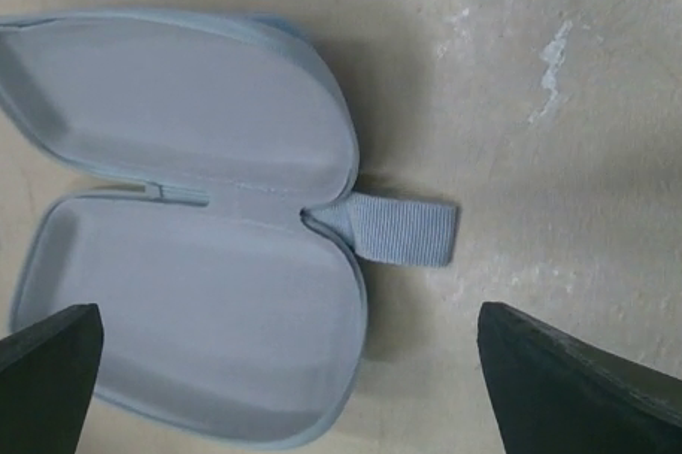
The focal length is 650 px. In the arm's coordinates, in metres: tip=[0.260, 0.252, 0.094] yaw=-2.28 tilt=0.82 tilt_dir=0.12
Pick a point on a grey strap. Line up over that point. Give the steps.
Grey strap: pixel (396, 230)
Where the gripper would land: (442, 221)
Error right in the picture ≈ -0.015 m
Error up in the picture ≈ -0.005 m
Picture right, in the arm's axes = (cos(yaw), sin(yaw)) = (cos(-2.28), sin(-2.28)) = (-0.651, -0.759)
Picture up, in the arm's axes = (-sin(yaw), cos(yaw)) = (0.759, -0.651)
Move = error right × picture right + error up × picture up = -0.015 × (-0.651, -0.759) + (-0.005) × (0.759, -0.651) = (0.006, 0.015) m
Goal = tip + move = (0.260, 0.252) + (0.006, 0.015) = (0.266, 0.267) m
Distance to move = √(0.006² + 0.015²) = 0.016 m
Lined up before moving (within 0.02 m)? 0.016 < 0.02, so yes
